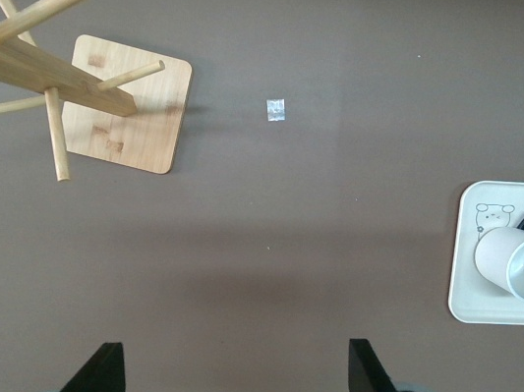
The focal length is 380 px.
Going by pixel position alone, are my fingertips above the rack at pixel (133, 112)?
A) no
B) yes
A
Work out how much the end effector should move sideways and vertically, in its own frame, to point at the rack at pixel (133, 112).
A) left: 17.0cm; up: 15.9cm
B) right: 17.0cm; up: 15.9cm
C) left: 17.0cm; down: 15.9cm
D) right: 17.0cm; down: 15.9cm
A
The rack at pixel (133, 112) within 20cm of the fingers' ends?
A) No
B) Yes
A
